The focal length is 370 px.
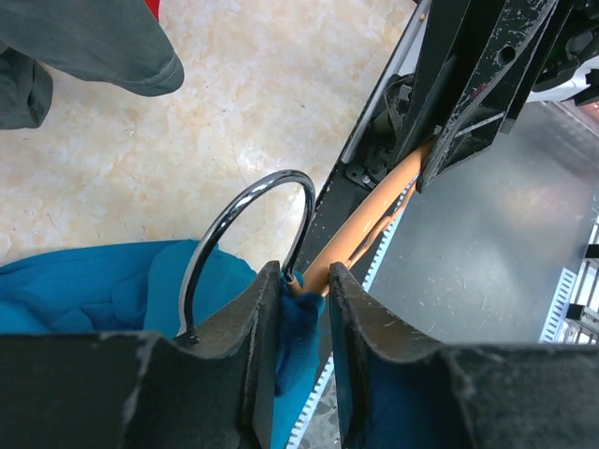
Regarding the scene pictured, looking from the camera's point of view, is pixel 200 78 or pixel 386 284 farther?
pixel 386 284

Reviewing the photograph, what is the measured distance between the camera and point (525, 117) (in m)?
0.678

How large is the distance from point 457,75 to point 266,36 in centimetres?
42.1

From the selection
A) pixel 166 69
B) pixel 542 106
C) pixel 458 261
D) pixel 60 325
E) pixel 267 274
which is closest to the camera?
pixel 267 274

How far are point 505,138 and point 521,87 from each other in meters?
0.500

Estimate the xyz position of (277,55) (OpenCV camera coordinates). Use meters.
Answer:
(-0.041, -0.257, 0.552)

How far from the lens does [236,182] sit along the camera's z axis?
51.8 centimetres

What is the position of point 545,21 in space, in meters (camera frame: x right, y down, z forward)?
(0.122, -0.103, 0.182)

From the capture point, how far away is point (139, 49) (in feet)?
0.692

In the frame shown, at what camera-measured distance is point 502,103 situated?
21.8cm

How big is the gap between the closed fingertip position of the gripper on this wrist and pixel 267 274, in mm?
24

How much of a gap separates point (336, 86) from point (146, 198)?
0.332m

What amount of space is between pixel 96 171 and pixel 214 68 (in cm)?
21.6

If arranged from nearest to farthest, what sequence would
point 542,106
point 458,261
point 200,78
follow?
point 200,78, point 458,261, point 542,106

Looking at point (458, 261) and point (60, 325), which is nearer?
point (60, 325)

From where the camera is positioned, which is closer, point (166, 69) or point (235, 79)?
point (166, 69)

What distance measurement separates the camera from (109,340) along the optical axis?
3.4 centimetres

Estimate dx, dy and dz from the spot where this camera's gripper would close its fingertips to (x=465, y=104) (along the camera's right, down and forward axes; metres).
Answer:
(0.085, -0.083, 0.044)

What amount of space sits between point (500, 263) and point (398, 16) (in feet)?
1.514

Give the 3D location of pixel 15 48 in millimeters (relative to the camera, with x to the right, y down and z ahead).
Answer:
(-195, -120, 245)

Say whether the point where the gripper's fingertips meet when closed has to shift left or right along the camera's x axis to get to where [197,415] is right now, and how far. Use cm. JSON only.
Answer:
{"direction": "left", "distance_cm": 1.7}

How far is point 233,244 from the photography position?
510mm

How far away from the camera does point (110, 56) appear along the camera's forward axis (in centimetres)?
22.0

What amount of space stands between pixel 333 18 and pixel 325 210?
1.030ft

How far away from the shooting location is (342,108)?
1.890 feet

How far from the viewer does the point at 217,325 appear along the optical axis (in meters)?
0.086

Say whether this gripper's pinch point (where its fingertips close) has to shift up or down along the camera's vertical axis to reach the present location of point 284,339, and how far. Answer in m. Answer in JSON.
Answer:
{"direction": "down", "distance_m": 0.023}
